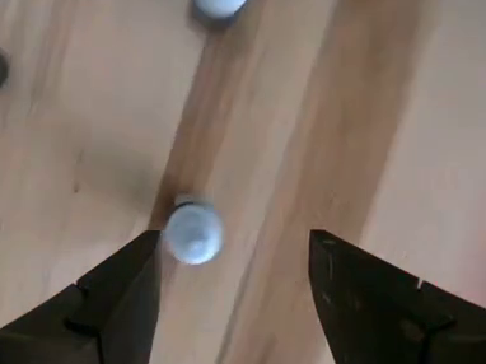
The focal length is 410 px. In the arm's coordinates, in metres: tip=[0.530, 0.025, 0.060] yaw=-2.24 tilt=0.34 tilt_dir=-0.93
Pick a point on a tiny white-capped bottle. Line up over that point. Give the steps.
Tiny white-capped bottle: at (194, 232)
Spot straight below the gripper: (228, 232)
Offset right in the picture ~ -0.011 m
Offset up in the picture ~ 0.001 m
Picture right, in the arm's axes = (cos(yaw), sin(yaw)) = (cos(-2.24), sin(-2.24)) = (-0.620, -0.784)
Picture up, in the arm's axes = (-sin(yaw), cos(yaw)) = (0.784, -0.620)
Move = offset right * picture right + offset up * picture up = -0.011 * (-0.620, -0.784) + 0.001 * (0.784, -0.620) = (0.008, 0.008) m
Target = tip + move = (0.530, 0.025) + (0.008, 0.008) = (0.538, 0.033) m
Distance to move = sqrt(0.008**2 + 0.008**2) = 0.011 m
Lined up before the move (within 0.02 m)? 0.011 < 0.02, so yes
